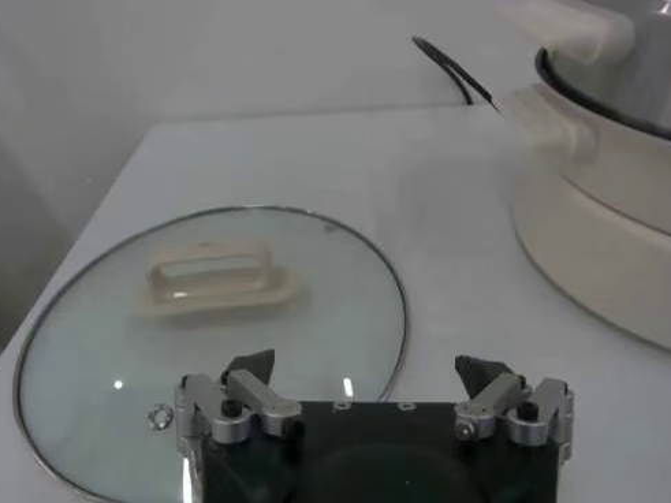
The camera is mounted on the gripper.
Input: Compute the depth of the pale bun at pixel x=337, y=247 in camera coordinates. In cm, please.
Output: Not in this picture
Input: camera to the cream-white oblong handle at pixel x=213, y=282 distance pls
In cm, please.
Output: 32.1
